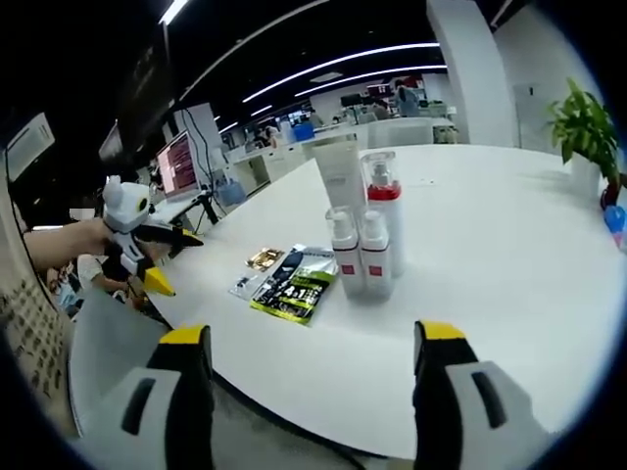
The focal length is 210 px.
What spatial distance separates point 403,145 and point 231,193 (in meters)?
3.159

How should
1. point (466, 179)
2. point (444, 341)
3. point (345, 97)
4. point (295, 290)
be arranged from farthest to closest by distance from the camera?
point (345, 97) > point (466, 179) > point (295, 290) > point (444, 341)

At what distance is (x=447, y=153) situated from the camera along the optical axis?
0.705 metres

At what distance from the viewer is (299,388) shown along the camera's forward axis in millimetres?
174

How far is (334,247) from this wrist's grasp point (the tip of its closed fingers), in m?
0.113

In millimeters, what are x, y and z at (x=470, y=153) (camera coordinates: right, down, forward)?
(696, -357, 648)

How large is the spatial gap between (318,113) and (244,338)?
5.777m

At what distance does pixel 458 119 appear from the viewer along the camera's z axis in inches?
77.33

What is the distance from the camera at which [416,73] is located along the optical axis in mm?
3471

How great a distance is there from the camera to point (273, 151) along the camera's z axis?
2959mm

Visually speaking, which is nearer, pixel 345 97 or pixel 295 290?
pixel 295 290

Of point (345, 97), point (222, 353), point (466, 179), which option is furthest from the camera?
point (345, 97)

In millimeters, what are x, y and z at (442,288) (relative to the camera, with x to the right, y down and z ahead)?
(172, 71, 225)

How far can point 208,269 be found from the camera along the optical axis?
0.445 m

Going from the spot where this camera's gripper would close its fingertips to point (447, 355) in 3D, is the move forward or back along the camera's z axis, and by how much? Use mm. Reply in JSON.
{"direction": "back", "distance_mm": 64}

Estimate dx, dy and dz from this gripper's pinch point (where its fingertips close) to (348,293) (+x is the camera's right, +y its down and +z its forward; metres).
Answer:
(0.038, 0.023, 0.138)

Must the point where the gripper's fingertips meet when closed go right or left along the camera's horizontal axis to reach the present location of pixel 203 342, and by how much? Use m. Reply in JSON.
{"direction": "left", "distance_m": 0.064}

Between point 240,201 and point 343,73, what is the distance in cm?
404.6

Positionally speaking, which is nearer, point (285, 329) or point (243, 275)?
point (285, 329)

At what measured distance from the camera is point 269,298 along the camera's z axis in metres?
0.308

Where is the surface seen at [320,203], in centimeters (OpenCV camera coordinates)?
(2.7, -9.0, 58.2)

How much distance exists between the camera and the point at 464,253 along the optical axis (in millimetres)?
257

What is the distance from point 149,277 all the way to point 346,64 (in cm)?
563.9

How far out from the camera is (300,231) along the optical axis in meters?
0.471

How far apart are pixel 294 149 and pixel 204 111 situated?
308.8 cm

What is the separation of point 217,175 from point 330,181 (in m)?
4.236

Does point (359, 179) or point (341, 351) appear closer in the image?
point (341, 351)
